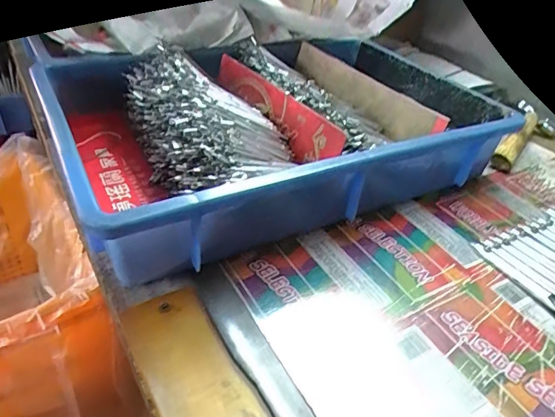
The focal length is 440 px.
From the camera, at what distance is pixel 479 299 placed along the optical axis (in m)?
0.35

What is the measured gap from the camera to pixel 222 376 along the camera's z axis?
0.28 meters

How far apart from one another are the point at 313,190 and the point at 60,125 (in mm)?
322

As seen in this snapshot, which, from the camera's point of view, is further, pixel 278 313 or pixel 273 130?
pixel 273 130

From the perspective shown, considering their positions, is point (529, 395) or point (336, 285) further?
point (336, 285)

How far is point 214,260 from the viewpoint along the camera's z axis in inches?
13.67

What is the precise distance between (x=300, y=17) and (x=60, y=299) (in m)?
0.40

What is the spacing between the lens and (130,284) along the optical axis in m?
0.32

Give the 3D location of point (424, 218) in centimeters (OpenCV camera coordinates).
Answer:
(14.1, 0.9, 42.5)

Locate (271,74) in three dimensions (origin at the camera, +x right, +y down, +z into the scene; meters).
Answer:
(-0.006, -0.146, 0.480)

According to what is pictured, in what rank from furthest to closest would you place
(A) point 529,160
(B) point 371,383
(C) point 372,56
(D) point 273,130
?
1. (C) point 372,56
2. (A) point 529,160
3. (D) point 273,130
4. (B) point 371,383

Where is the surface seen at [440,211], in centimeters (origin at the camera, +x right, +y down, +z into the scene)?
(16.2, 0.3, 43.8)

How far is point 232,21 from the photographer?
50.9 cm

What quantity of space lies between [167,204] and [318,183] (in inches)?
4.81

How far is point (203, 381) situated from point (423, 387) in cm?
14.0

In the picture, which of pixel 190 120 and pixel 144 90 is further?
pixel 144 90

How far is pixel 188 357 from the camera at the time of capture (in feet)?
0.94

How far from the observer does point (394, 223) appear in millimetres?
418

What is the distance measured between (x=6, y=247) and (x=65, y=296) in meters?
0.33

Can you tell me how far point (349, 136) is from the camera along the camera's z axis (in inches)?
15.40

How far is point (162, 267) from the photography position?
321 millimetres

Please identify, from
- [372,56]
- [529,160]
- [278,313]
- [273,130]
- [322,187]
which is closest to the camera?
[278,313]

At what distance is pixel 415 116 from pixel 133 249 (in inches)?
11.41
